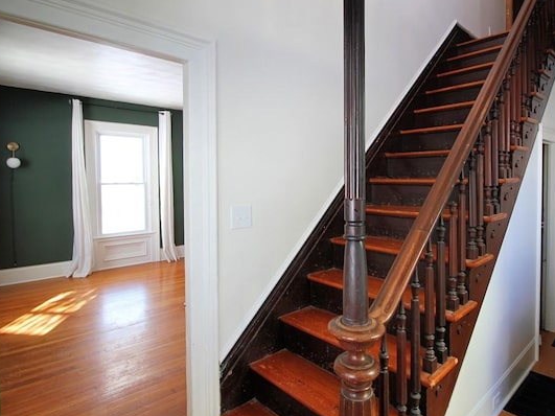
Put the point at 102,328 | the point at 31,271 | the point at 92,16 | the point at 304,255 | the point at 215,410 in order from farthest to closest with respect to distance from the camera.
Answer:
the point at 31,271 > the point at 102,328 > the point at 304,255 > the point at 215,410 > the point at 92,16

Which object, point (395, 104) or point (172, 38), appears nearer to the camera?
point (172, 38)

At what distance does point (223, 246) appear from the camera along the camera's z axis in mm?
1824

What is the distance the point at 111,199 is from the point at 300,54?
15.3 ft

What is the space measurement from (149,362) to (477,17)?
4947 millimetres

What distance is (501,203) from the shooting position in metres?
1.98

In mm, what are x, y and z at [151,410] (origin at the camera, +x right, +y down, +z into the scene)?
(-821, 1316, 2227)

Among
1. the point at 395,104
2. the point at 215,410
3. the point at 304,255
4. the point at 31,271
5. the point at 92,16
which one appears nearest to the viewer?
the point at 92,16

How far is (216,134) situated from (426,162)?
1619 mm

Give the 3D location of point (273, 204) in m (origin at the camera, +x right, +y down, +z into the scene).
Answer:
(-0.02, -0.02, 2.05)

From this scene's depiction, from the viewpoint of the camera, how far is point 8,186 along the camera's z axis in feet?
15.7

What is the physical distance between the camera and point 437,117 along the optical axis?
9.25ft

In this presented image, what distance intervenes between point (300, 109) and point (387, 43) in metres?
1.29

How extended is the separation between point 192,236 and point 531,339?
3.00m

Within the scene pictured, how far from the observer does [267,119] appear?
1993 millimetres

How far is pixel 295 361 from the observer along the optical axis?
6.35ft

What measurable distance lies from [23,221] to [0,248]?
0.45 meters

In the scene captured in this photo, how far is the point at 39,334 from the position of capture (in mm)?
3314

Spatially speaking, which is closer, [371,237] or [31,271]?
[371,237]

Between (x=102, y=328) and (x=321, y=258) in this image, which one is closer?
(x=321, y=258)

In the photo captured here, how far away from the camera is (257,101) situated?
6.38ft

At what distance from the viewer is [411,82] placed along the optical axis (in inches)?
120

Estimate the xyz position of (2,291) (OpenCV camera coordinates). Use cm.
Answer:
(-364, 110, 458)
